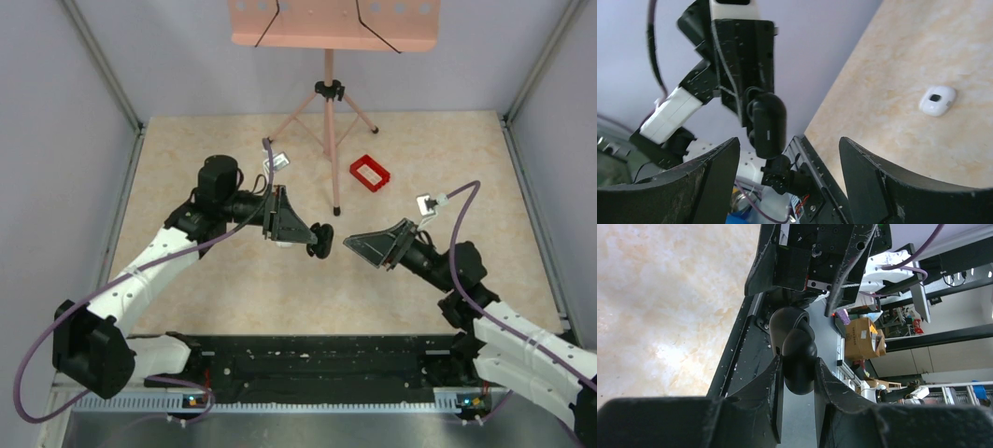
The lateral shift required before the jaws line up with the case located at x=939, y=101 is 23.4 centimetres right.
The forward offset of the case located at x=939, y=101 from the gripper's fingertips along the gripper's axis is 13.9 centimetres.
